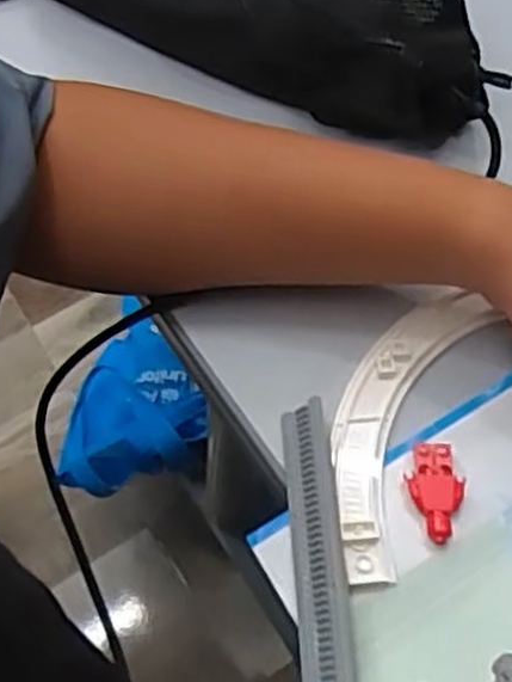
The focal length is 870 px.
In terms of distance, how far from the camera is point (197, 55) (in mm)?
484

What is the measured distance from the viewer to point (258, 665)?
36.93 inches

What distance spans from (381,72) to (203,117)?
4.09 inches

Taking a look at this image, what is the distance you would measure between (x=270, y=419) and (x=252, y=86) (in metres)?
0.194

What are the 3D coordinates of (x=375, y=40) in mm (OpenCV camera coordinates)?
(61, -153, 430)

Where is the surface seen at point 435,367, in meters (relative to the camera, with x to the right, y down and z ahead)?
(0.081, 0.011, 0.410)

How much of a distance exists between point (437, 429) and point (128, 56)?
0.290 metres

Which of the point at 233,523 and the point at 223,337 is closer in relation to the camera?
the point at 223,337

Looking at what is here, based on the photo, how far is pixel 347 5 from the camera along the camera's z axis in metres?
0.426

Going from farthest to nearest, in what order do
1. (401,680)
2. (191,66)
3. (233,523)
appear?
(233,523), (191,66), (401,680)

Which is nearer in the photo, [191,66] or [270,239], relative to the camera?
[270,239]

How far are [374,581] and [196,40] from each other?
0.964ft

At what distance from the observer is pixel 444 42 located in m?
0.450

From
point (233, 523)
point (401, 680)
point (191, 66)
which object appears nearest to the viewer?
point (401, 680)

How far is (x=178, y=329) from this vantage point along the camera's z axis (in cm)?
41.7

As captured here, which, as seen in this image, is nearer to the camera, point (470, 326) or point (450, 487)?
point (450, 487)

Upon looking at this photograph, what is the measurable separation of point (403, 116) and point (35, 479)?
697 mm

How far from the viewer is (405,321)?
420 millimetres

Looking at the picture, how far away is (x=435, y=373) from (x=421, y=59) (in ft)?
0.518

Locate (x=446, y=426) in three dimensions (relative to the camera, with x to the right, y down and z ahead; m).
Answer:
(0.082, 0.036, 0.394)

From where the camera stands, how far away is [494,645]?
1.167 feet

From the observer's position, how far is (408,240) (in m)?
0.370

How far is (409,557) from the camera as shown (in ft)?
1.213
